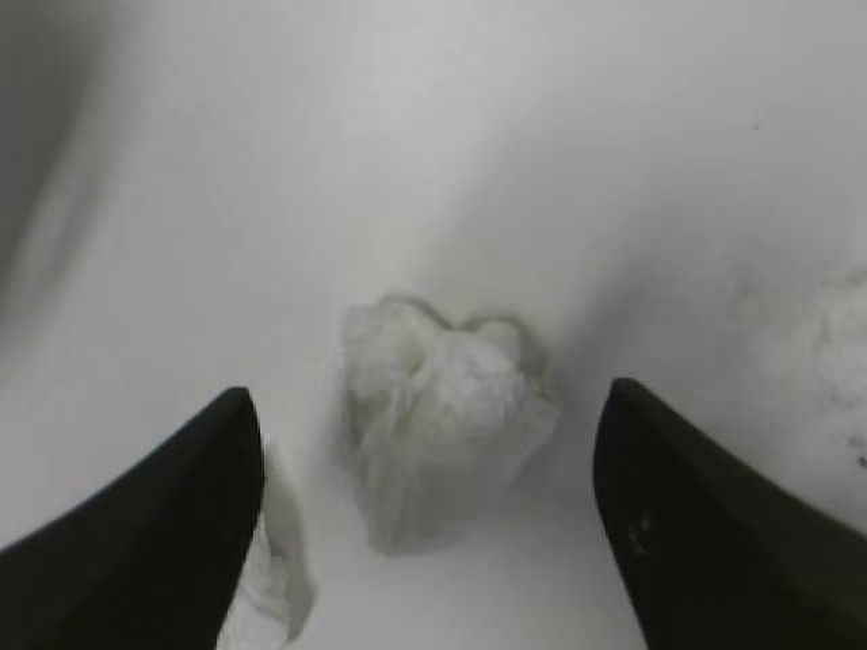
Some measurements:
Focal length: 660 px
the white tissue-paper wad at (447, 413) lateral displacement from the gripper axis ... 4 millimeters right.
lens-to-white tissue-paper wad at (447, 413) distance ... 149 millimeters.
